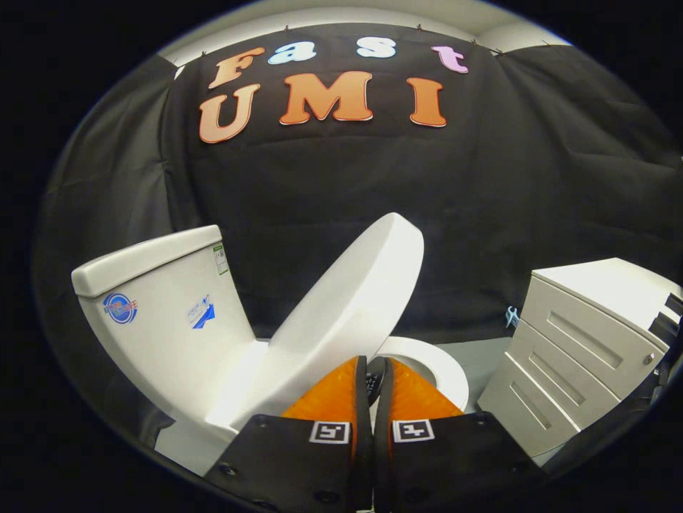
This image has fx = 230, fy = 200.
Q: Find the real distance, not the image one, between the spot at (512, 316) and the point at (545, 266). In millimeters, please. Answer in JSON.
A: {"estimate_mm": 402}
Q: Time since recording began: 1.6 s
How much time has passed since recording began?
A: 1.6 seconds
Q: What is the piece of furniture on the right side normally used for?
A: Storing things in drawers
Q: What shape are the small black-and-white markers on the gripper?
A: The markers are roughly square.
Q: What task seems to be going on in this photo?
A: The gripper seems to be raising or lowering a toilet lid or seat.
Q: What is the Euclidean distance between the point at (413, 95) and the point at (242, 239)? In millimeters, please. Answer in JSON.
A: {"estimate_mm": 1078}
Q: What's the as-the-crow-flies distance from the point at (377, 146) to the point at (504, 182)? In millimeters, please. Answer in JSON.
A: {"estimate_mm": 639}
